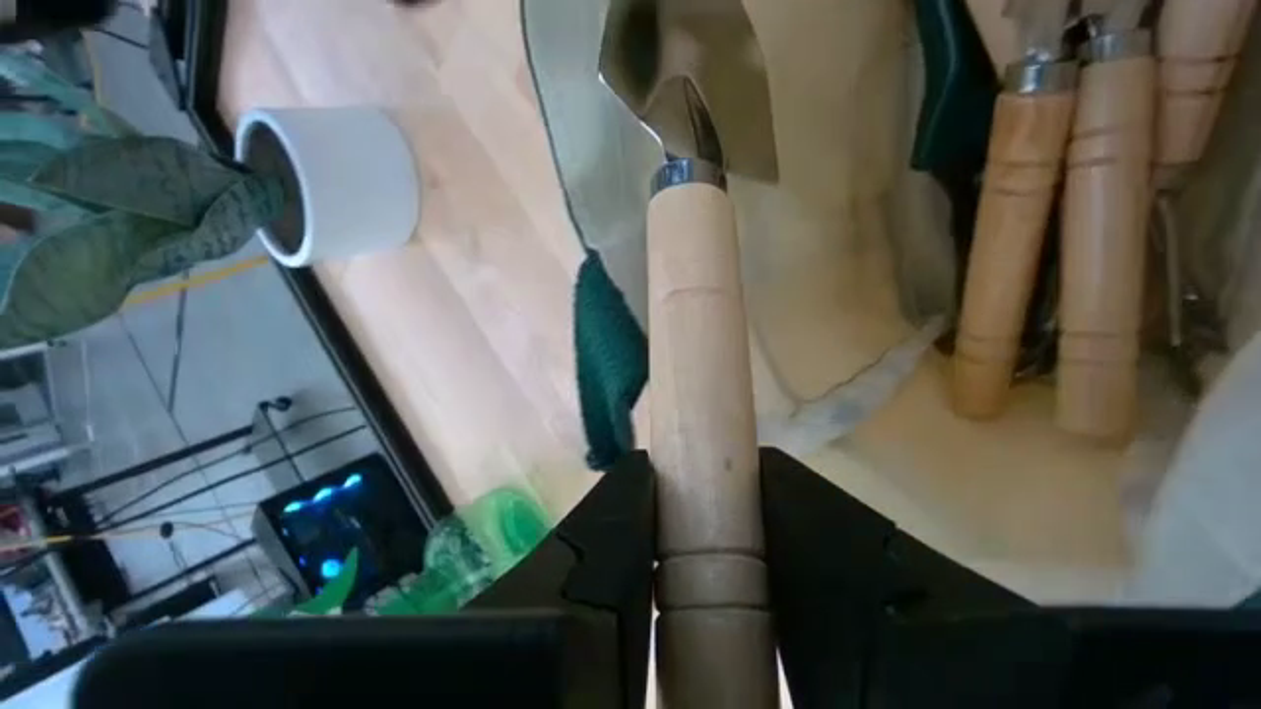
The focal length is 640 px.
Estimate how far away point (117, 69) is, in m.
3.064
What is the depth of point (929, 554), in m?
0.068
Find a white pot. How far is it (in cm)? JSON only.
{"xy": [343, 144], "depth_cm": 37.5}
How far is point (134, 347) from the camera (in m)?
4.480
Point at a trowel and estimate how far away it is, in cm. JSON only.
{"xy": [680, 56], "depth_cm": 12.1}
